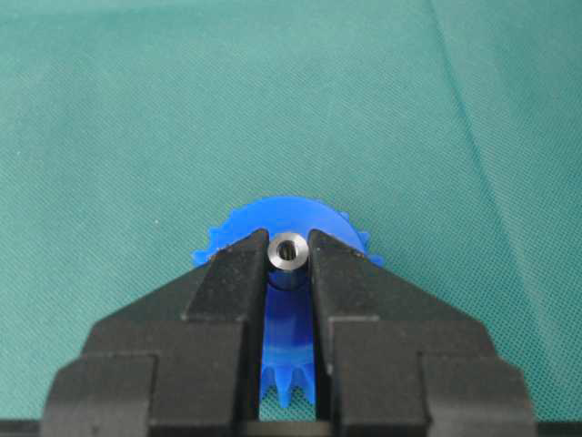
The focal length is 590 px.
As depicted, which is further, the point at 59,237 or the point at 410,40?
the point at 410,40

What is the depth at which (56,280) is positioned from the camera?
220 millimetres

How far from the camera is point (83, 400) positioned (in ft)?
0.257

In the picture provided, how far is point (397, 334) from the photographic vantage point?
0.092 m

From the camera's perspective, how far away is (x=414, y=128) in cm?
25.0

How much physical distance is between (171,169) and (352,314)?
15.8 cm

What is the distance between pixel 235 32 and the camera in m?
0.273

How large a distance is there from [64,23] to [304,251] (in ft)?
0.646

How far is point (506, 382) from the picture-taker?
8.0 centimetres

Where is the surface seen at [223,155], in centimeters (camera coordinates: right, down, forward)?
(-2.6, -3.0, 24.4)

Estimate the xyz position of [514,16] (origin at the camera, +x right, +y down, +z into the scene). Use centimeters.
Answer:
(10.7, -9.9, 27.8)

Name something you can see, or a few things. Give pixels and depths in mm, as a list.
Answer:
- shaft (288, 250): 151 mm
- small gear (290, 218): 182 mm

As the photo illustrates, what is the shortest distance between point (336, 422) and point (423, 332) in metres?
0.021

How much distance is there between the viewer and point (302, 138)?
248mm

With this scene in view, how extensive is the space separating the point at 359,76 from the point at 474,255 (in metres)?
0.095

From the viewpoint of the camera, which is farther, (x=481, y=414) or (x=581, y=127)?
(x=581, y=127)

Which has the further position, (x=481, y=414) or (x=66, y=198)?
(x=66, y=198)

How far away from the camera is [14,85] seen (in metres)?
0.260
